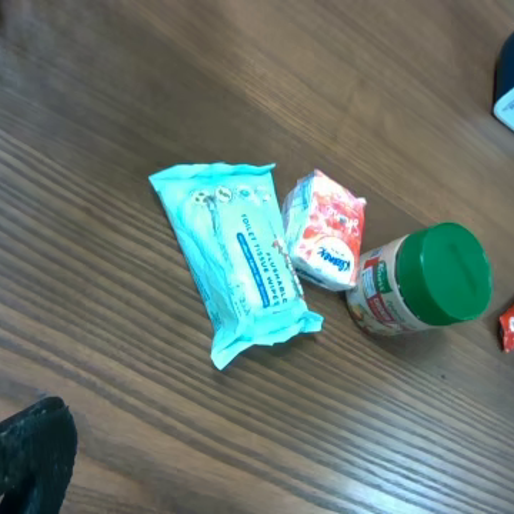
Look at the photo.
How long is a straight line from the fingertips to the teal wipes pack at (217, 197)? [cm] 21.0 centimeters in a straight line.
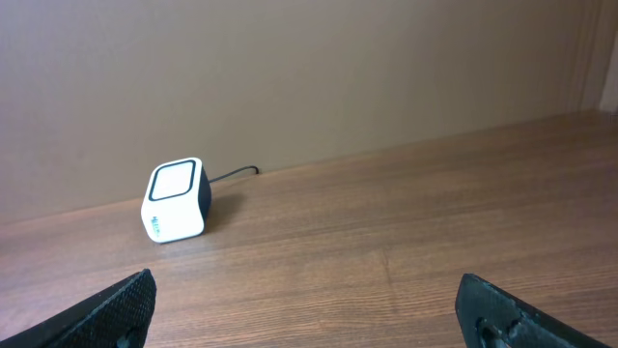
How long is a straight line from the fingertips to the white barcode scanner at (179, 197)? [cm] 41.5 centimeters in a straight line.
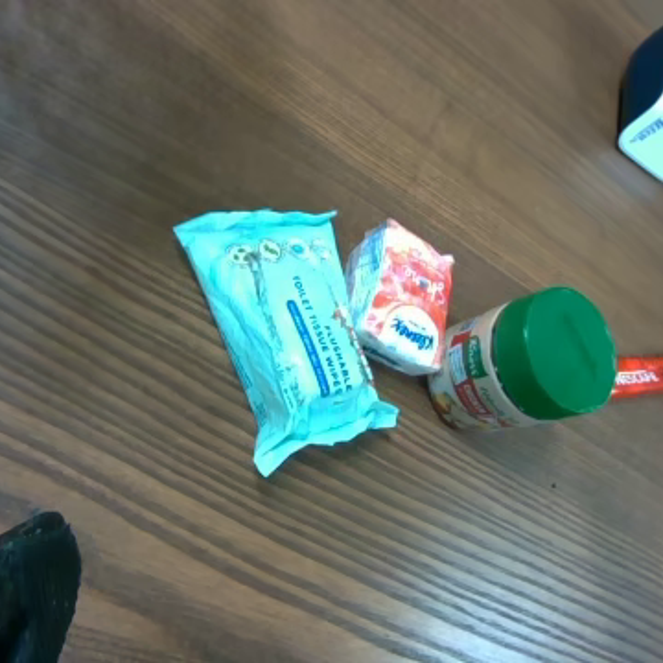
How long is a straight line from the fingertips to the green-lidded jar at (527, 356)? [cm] 20.0 centimeters in a straight line.
